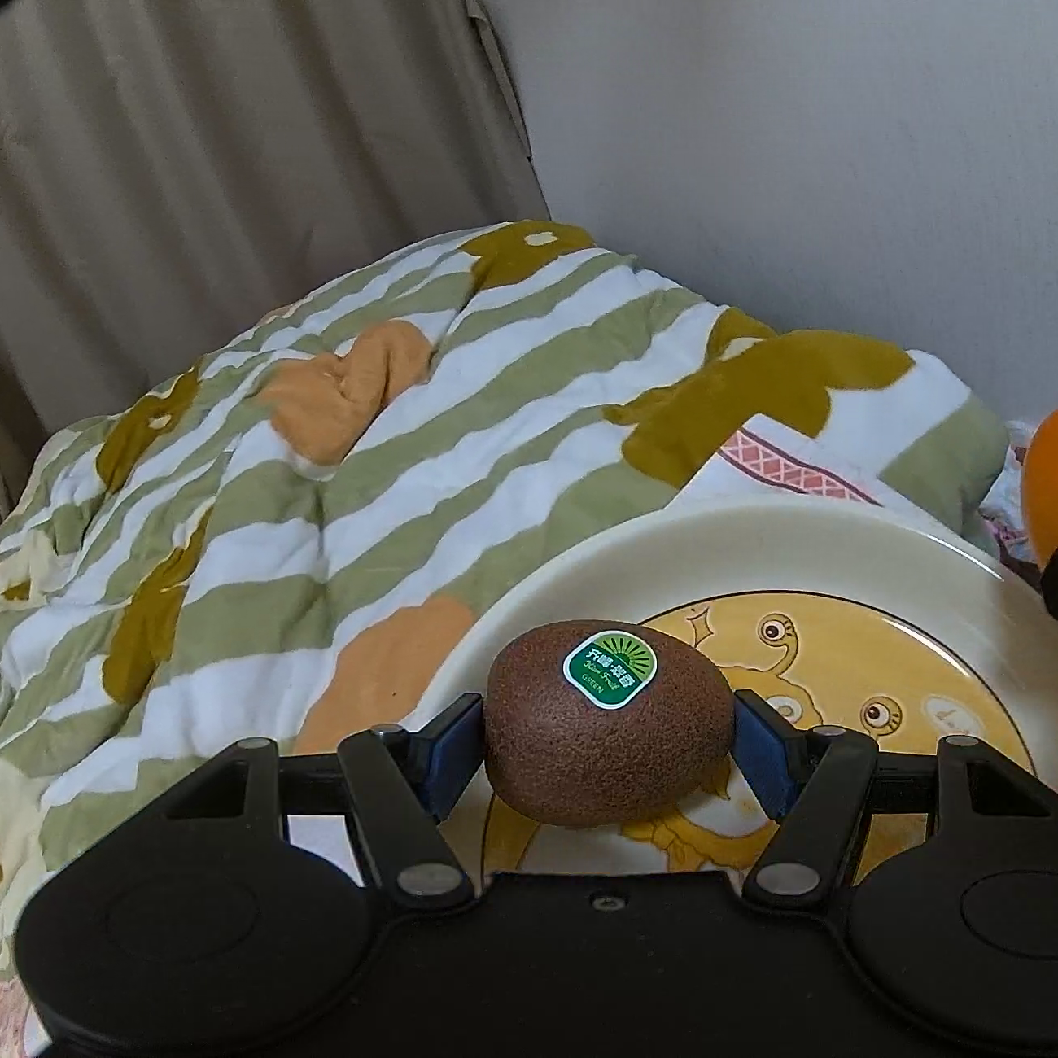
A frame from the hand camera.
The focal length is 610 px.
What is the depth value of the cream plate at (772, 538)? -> Approx. 7.2 inches
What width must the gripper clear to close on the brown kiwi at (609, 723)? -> Approx. 2.2 inches
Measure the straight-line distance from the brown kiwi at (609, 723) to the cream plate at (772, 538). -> Approx. 3.5 inches
